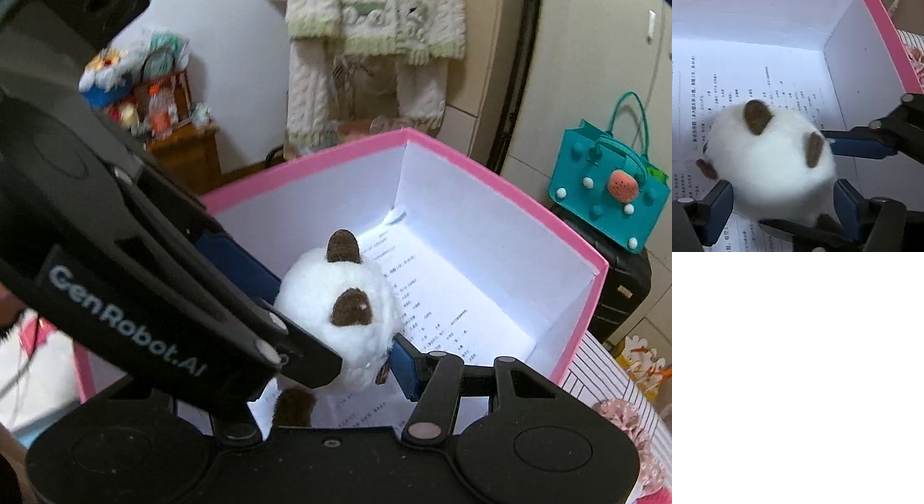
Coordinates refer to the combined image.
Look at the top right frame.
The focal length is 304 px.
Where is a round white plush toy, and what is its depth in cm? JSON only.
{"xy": [774, 165], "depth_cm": 15.2}
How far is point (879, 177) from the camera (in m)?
0.24
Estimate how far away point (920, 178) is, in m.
0.20
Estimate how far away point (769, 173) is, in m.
0.15
